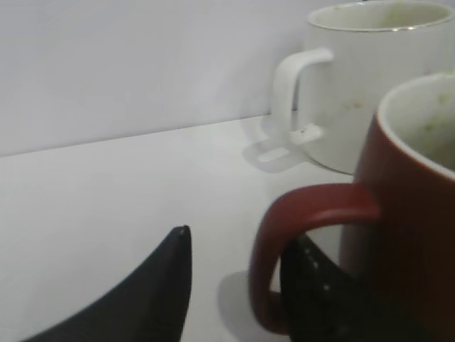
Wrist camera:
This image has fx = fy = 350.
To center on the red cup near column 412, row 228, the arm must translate right.
